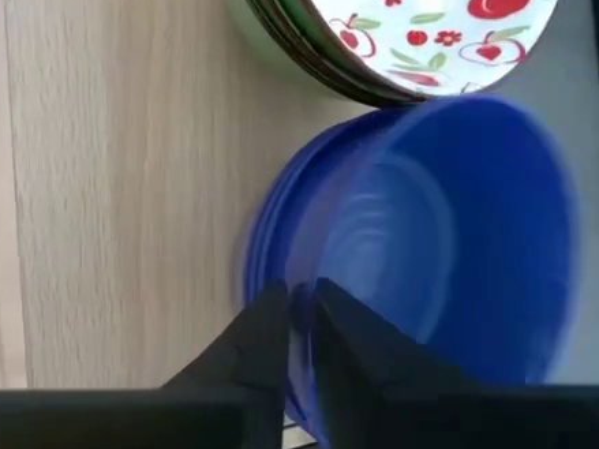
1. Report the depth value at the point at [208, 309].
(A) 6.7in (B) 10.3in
(A) 6.7in
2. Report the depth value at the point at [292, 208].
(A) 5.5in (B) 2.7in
(A) 5.5in
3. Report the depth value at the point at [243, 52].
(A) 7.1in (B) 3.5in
(A) 7.1in
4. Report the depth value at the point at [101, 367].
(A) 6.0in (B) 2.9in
(A) 6.0in
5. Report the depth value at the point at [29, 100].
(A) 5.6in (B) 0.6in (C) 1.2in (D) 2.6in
(A) 5.6in
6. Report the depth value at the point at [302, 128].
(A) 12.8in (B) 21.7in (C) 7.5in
(C) 7.5in
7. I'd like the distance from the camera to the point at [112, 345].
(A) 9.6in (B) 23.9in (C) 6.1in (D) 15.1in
(C) 6.1in
